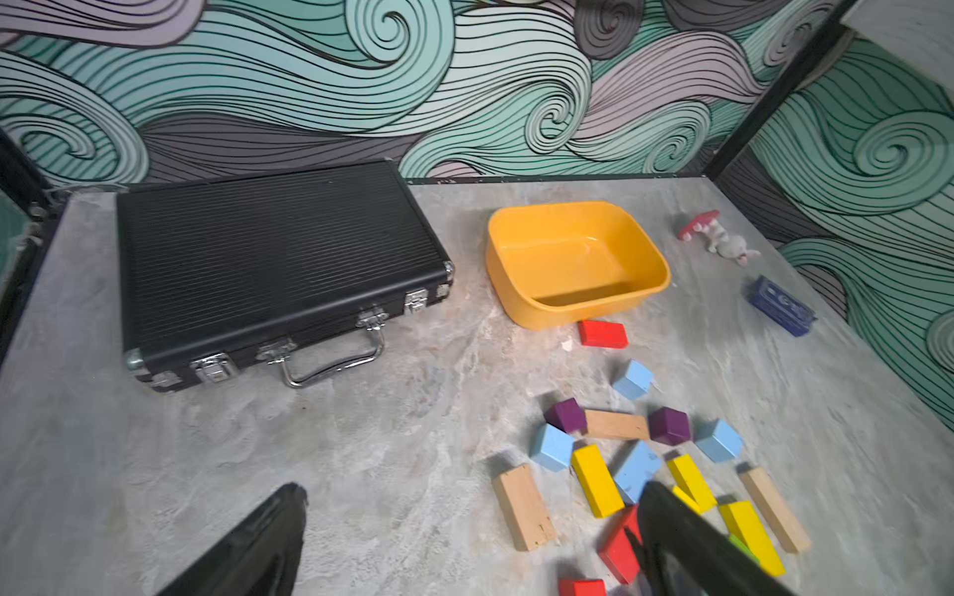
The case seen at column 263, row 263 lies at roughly 13 inches from the camera.
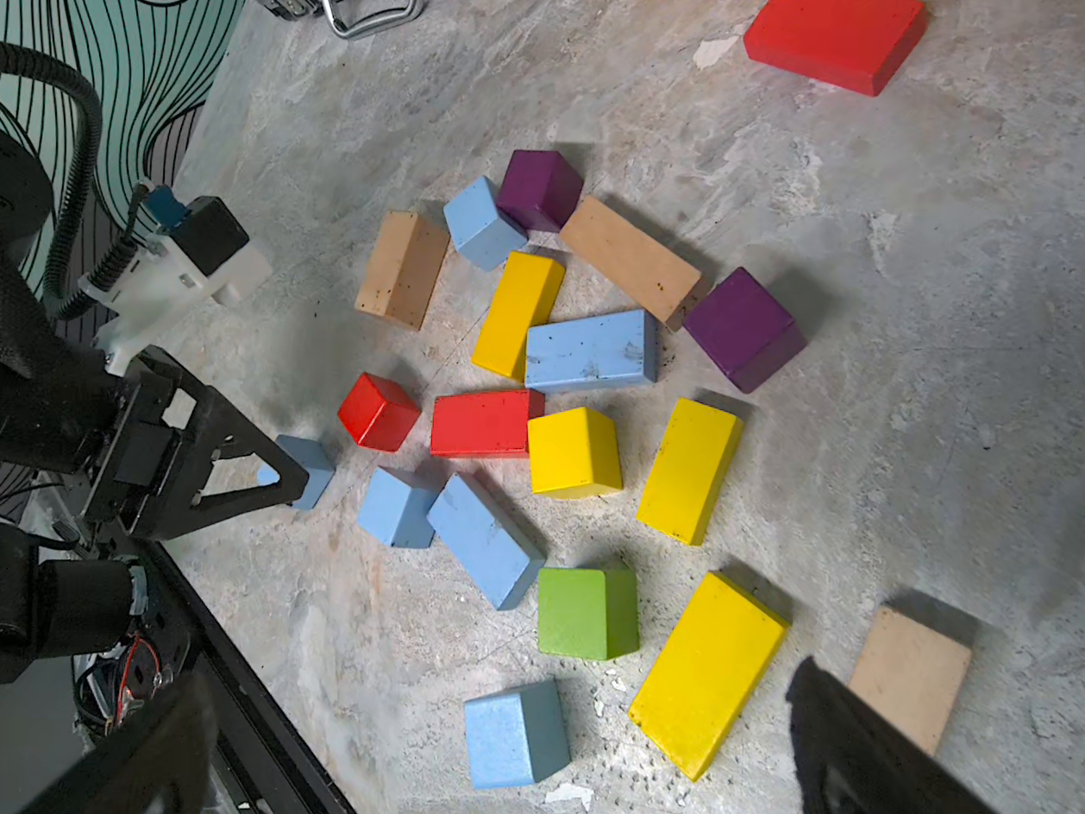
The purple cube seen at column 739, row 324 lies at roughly 9 inches from the camera.
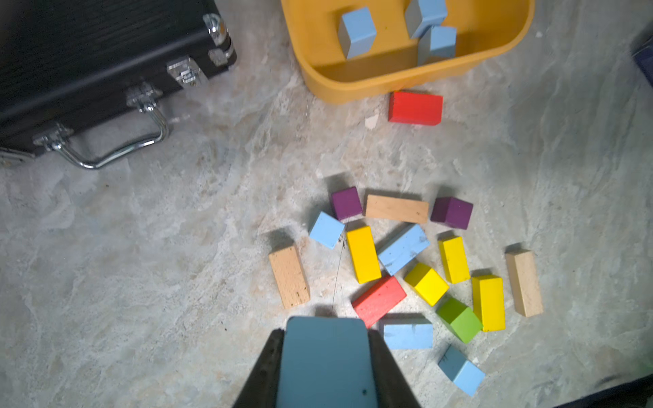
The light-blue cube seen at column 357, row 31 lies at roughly 10 inches from the camera.
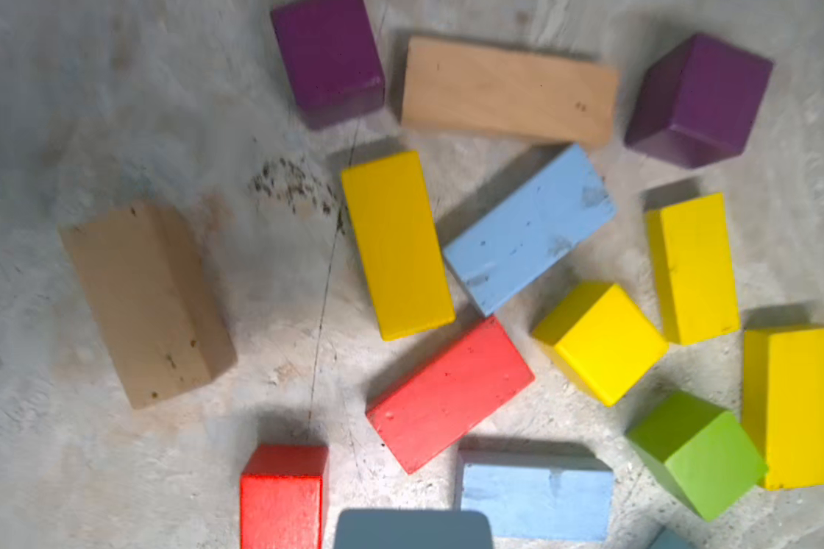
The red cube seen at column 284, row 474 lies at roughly 7 inches from the camera.
